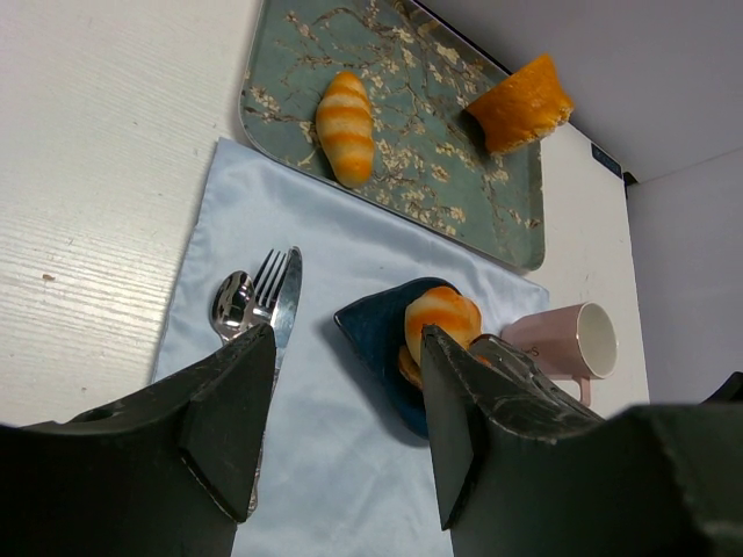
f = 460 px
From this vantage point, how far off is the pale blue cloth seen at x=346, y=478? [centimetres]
39.9 cm

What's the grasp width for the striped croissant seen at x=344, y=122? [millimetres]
54 mm

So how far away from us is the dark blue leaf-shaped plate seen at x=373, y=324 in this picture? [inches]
16.4 in

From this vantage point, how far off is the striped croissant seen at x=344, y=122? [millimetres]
436 mm

